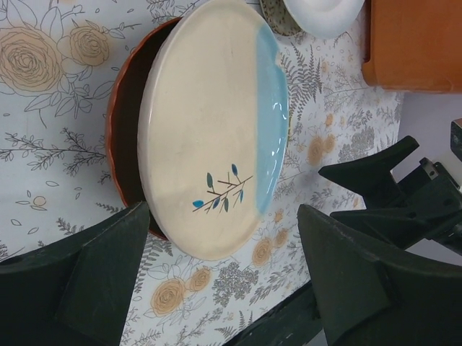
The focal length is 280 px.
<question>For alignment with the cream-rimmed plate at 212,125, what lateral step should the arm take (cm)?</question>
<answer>0.9 to the left</answer>
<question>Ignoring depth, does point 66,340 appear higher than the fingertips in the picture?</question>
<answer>no</answer>
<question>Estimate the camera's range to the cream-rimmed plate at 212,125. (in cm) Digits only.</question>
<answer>21.5</answer>
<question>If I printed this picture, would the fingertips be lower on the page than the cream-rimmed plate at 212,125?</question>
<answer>yes</answer>
